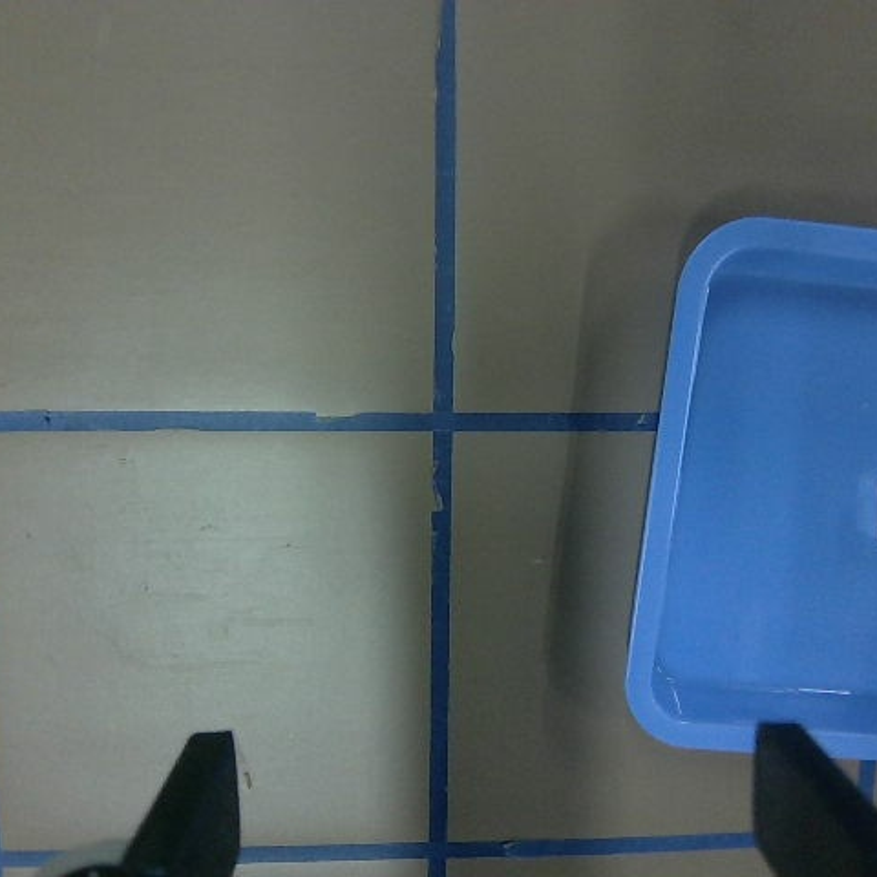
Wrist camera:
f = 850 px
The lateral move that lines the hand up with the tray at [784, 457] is 0.17 m right.
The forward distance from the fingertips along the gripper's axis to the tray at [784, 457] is 0.28 m.
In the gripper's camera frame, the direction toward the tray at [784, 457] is up.
